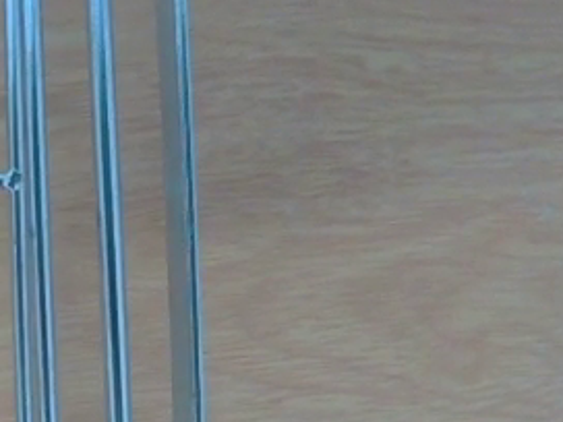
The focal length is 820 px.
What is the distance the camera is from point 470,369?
21.9cm

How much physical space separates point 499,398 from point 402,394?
0.028 meters

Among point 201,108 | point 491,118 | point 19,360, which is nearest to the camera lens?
point 19,360

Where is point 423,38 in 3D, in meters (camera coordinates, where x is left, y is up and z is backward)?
(-0.037, 0.046, -0.227)

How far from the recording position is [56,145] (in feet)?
0.630

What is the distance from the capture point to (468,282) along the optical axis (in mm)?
222

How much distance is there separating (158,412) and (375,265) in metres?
0.067

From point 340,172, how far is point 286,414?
0.063 m

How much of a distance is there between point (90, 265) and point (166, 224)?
21 mm

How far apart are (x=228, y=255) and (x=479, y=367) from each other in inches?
2.91

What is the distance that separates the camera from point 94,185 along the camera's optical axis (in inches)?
7.62

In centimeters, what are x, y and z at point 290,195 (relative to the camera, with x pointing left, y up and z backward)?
(-0.2, 0.4, -21.0)

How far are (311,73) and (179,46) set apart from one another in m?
0.035

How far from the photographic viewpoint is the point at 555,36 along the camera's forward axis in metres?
0.240

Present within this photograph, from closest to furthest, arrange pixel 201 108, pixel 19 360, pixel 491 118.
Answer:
pixel 19 360 → pixel 201 108 → pixel 491 118

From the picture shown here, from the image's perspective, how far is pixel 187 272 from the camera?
19.6 centimetres

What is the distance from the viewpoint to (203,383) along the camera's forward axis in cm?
19.3

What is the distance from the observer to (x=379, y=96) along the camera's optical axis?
22.1 cm

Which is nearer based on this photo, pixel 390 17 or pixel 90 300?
pixel 90 300

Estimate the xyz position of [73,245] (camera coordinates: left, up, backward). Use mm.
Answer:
(50, -8, -190)

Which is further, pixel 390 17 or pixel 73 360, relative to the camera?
pixel 390 17

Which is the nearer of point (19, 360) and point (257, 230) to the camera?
point (19, 360)

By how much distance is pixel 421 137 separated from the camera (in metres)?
0.223
